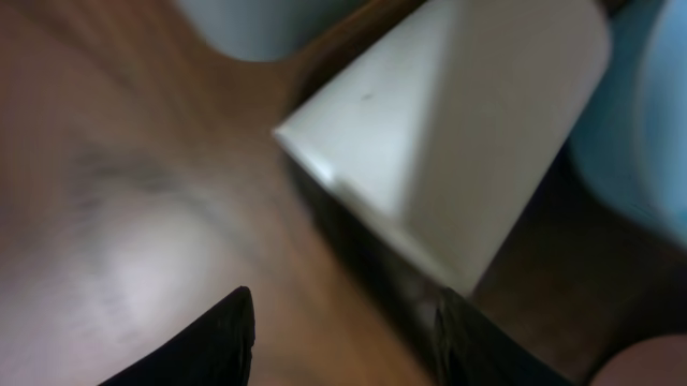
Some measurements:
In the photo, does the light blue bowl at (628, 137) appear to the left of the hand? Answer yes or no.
No
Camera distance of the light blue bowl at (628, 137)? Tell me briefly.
Looks like 120 millimetres.
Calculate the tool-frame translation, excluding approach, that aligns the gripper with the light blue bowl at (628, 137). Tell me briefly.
Move 100 millimetres to the right and 38 millimetres up.
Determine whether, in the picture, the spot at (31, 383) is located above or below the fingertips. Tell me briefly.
The spot at (31, 383) appears below the fingertips in the picture.
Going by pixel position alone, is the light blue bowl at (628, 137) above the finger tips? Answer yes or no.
Yes.
